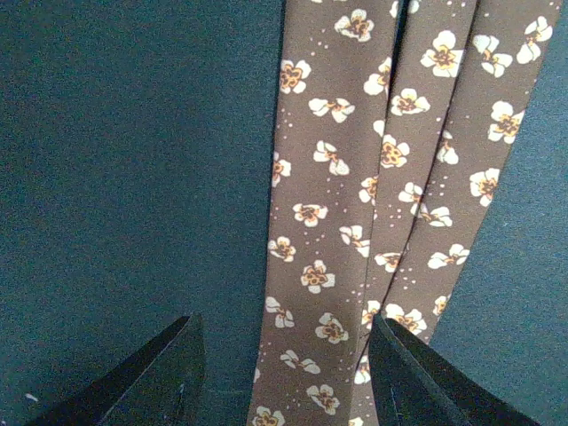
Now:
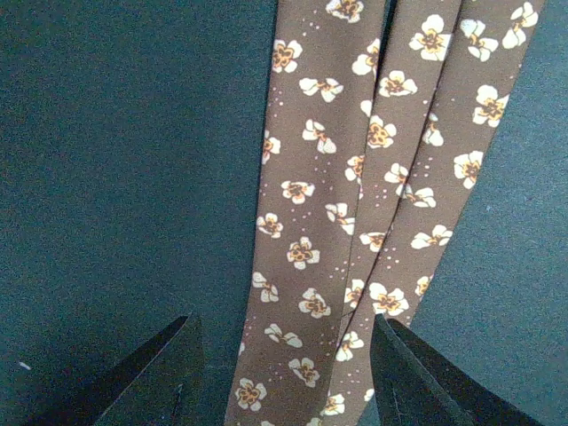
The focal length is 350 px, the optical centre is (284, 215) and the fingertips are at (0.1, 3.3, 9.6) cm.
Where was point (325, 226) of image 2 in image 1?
[339, 249]
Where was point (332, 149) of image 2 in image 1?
[345, 171]
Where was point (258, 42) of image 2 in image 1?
[264, 61]
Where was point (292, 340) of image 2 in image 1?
[309, 366]
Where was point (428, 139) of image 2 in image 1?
[442, 157]
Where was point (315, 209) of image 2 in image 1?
[329, 232]
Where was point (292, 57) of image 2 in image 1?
[300, 78]
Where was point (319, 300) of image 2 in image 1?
[337, 325]
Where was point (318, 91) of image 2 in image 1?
[328, 112]
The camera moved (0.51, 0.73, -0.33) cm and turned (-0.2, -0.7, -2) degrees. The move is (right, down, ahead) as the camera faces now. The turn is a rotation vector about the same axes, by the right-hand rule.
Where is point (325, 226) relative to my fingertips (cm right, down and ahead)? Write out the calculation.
In image 1: (339, 249)
Lens distortion: small
With the camera's turn undone = (339, 249) rotated by (0.2, 0.7, 2) degrees = (342, 250)
Parallax in y = 250 − 226 = 24 px
Pixels from centre = 250 − 215 = 35 px
Depth = (focal length × move down − pixels from centre × move ahead) ÷ parallax = (350 × 0.73 − 35 × (-0.33)) ÷ 24 = (255.5 − (-11.55)) ÷ 24 = 267.05 ÷ 24 = 11.1 cm
Right of the camera = (x − centre x) × depth ÷ focal length = (325 − 284) × 11.1 ÷ 350 = 1.3 cm
Down from the camera = (y − centre y) × depth ÷ focal length = (226 − 215) × 11.1 ÷ 350 = 0.3 cm
From the fingertips = (right, down, depth) − fingertips = (1.3, 0.3, 11.1) − (0.1, 3.3, 9.6) = (1.2, -3.0, 1.5) cm
Between the fingers? no
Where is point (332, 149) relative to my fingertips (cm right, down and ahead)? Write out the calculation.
In image 1: (345, 171)
Lens distortion: small
With the camera's turn undone = (345, 171) rotated by (0.2, 0.7, 2) degrees = (351, 172)
Parallax in y = 172 − 149 = 23 px
Pixels from centre = 172 − 215 = -43 px
Depth = (focal length × move down − pixels from centre × move ahead) ÷ parallax = (350 × 0.73 − (-43) × (-0.33)) ÷ 23 = (255.5 − 14.19) ÷ 23 = 241.31 ÷ 23 = 10.5 cm
Right of the camera = (x − centre x) × depth ÷ focal length = (332 − 284) × 10.5 ÷ 350 = 1.4 cm
Down from the camera = (y − centre y) × depth ÷ focal length = (149 − 215) × 10.5 ÷ 350 = -2.0 cm
From the fingertips = (right, down, depth) − fingertips = (1.4, -2.0, 10.5) − (0.1, 3.3, 9.6) = (1.3, -5.3, 0.9) cm
Between the fingers? no
